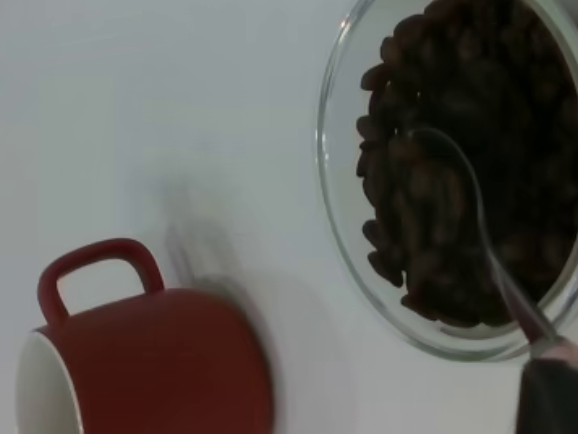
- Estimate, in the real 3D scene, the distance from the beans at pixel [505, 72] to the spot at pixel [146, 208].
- About 31.5 centimeters apart.
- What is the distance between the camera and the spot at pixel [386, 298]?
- That's 24.2 centimeters.
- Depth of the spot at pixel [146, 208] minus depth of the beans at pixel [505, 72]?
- The spot at pixel [146, 208] is 29.0 centimeters farther back.
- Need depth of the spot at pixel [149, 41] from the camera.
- It's 48.5 centimeters away.
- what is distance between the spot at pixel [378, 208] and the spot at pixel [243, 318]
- roughly 20.3 centimeters
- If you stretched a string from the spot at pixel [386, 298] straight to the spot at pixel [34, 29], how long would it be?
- The distance is about 43.3 centimeters.
